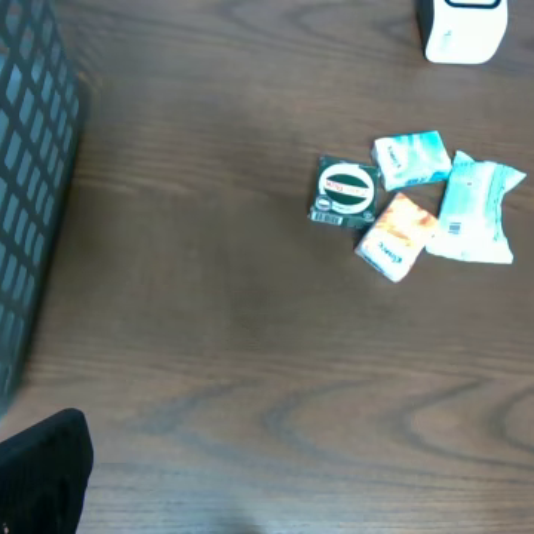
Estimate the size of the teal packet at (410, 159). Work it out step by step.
True span: about 7.5 cm
Edge pixels: (379, 165), (447, 152)
Apparent span = sqrt((447 - 379)^2 + (165 - 152)^2) = 69 px
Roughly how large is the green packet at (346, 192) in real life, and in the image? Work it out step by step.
True span: about 6.7 cm
Edge pixels: (340, 226), (352, 162)
Apparent span = sqrt((352 - 340)^2 + (226 - 162)^2) = 65 px
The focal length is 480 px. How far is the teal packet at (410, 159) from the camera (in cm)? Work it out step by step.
Depth = focal length * true span / apparent span = 480 * 7.5 / 69 = 52.2 cm
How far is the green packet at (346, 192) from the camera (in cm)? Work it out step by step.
Depth = focal length * true span / apparent span = 480 * 6.7 / 65 = 49.5 cm
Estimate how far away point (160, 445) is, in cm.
40.0
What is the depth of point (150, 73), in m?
0.52
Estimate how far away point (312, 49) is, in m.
0.56
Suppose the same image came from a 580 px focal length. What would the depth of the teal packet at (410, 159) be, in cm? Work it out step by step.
Depth = focal length * true span / apparent span = 580 * 7.5 / 69 = 63.0 cm
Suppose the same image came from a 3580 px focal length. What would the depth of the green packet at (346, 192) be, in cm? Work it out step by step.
Depth = focal length * true span / apparent span = 3580 * 6.7 / 65 = 369.0 cm
